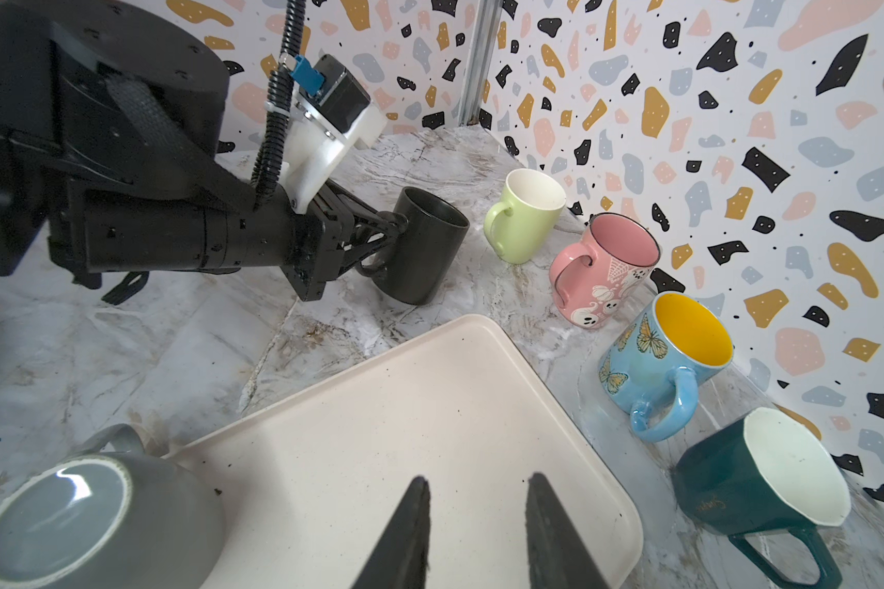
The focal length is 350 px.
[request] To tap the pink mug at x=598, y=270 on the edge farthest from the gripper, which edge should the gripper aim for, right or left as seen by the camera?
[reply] right
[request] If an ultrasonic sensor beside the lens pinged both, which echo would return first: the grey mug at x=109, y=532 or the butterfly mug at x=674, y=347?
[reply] the grey mug
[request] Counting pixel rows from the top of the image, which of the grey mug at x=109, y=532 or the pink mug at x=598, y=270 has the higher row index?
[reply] the grey mug
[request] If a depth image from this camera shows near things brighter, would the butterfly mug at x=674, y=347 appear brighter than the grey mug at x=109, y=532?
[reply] no
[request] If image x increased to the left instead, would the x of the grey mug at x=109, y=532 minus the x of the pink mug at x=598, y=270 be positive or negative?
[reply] positive
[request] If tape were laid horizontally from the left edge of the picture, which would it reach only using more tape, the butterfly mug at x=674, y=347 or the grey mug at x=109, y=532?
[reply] the butterfly mug
